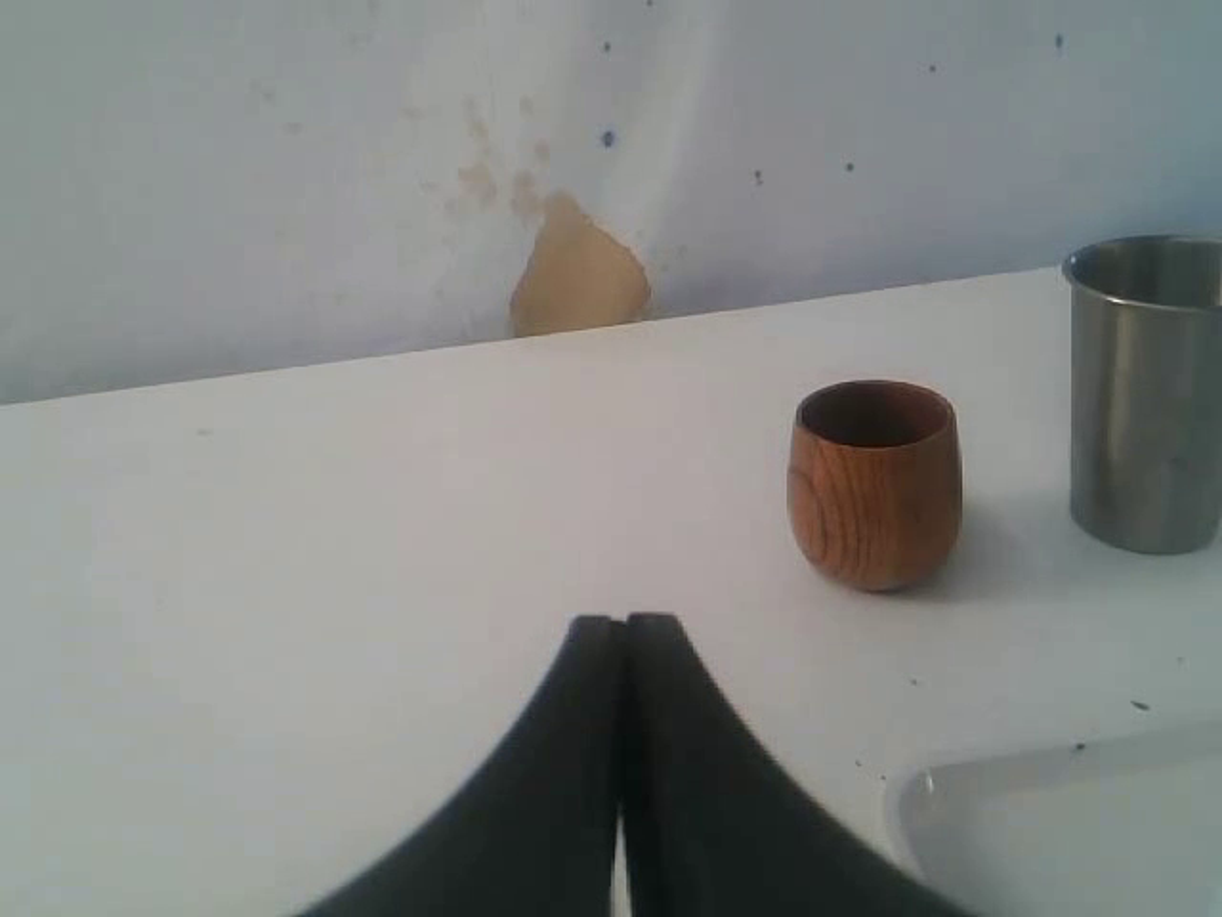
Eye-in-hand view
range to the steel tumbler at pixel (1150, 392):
37 cm
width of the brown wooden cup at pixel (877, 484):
7 cm
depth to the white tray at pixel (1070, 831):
30 cm
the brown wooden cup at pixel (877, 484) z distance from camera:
38 cm
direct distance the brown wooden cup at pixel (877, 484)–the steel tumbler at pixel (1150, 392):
11 cm
